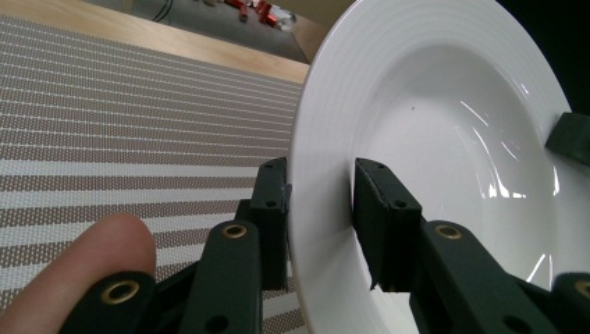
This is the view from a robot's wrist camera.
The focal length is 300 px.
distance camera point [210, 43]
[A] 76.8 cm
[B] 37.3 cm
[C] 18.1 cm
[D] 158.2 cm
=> B
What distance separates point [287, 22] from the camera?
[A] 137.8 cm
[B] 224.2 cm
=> B
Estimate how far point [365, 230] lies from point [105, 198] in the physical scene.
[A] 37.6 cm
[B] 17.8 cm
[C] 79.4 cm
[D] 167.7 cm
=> B
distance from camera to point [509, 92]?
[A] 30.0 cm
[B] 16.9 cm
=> B
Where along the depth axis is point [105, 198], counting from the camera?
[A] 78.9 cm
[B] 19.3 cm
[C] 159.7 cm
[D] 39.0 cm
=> B
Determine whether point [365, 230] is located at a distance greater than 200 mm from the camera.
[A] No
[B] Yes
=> A
